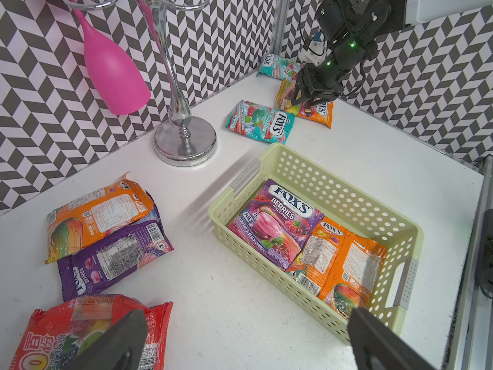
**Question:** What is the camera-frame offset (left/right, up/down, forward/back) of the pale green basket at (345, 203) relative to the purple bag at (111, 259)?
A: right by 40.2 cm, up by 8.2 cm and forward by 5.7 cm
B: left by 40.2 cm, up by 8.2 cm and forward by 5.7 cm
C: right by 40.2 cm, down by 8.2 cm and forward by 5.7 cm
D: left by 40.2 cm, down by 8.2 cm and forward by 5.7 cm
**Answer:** A

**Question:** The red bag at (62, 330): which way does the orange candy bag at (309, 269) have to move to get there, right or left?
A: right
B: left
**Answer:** B

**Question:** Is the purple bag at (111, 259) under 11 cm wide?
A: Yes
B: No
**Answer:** A

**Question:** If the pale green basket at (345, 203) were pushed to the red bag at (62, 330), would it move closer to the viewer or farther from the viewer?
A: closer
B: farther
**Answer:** A

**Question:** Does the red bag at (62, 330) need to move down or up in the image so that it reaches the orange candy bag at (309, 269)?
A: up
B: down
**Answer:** A

